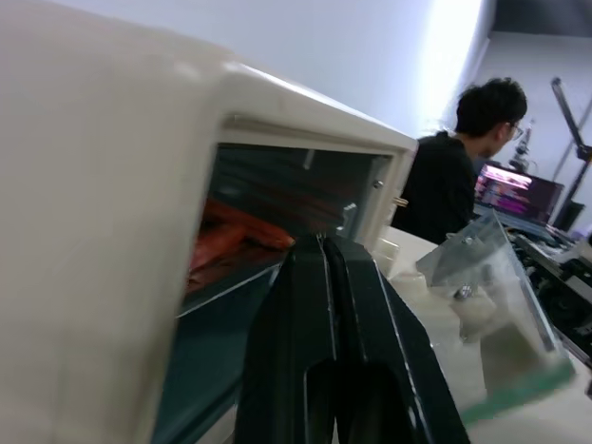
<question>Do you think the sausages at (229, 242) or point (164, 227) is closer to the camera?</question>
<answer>Point (164, 227) is closer to the camera.</answer>
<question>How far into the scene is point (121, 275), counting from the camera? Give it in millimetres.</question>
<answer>About 84 mm.</answer>
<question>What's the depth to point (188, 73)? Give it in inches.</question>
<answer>About 3.1 in.</answer>
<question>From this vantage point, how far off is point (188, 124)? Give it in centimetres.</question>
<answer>About 7.7 cm from the camera.</answer>
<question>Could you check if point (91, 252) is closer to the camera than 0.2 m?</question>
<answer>Yes.</answer>
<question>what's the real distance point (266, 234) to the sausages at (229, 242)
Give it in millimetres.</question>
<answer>It's about 42 mm.</answer>
